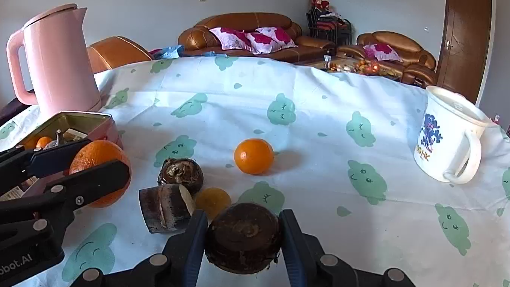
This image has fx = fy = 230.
Check whether the width of the bright orange at (x=254, y=154) is under 0.81 inches. Answer in JSON.
Answer: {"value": false}
How far into the scene is the white mug at (x=439, y=147), counting from the camera? [inches] Answer in JSON.
Answer: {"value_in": 8}
Report the point-to-point distance between the tall pink kettle at (x=62, y=76) and the bright orange at (x=254, y=154). [inches] Answer in JSON.
Answer: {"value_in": 15}
